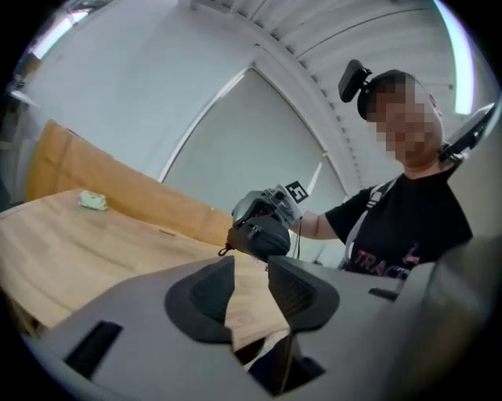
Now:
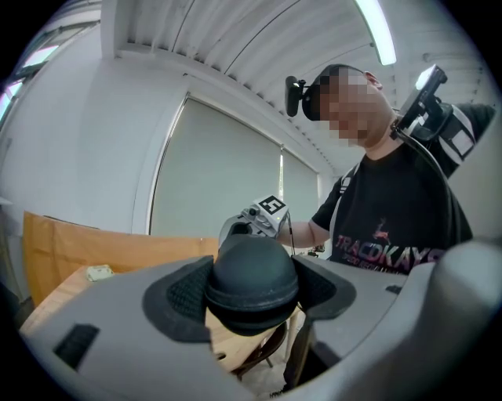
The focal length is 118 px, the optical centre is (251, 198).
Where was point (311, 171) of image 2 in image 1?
[342, 191]
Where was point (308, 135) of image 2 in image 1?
[354, 153]
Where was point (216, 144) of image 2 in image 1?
[263, 122]
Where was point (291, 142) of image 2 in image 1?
[335, 153]
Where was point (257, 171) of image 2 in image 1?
[293, 166]
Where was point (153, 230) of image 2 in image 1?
[167, 181]
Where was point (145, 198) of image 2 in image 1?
[172, 145]
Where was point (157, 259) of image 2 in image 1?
[158, 211]
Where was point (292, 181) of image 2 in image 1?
[322, 192]
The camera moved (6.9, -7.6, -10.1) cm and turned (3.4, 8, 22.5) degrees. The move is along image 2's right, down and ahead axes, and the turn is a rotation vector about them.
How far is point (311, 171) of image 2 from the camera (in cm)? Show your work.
Match in image 1: (342, 191)
Lens distortion: too large to triangulate
Estimated depth ~ 283.0 cm
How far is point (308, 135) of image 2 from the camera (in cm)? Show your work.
Match in image 1: (354, 153)
Lens distortion: too large to triangulate
Estimated depth ~ 214.3 cm
